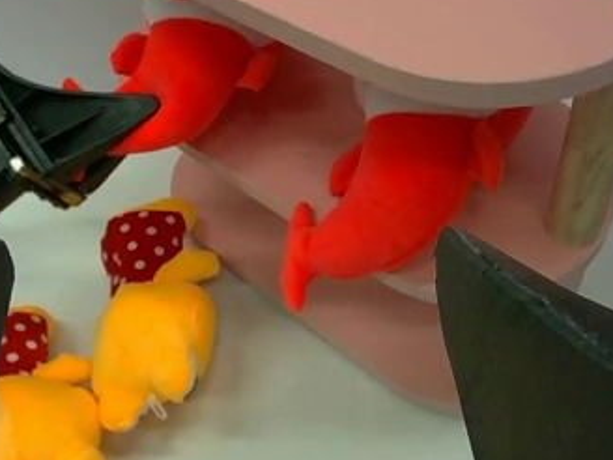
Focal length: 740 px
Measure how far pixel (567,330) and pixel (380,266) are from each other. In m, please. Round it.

0.33 metres.

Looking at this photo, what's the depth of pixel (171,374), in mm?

544 millimetres.

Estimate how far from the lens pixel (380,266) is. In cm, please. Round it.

42 centimetres.

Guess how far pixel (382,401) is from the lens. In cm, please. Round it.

60 centimetres.

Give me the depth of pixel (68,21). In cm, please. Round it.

73 centimetres.

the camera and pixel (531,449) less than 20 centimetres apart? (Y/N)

Y.

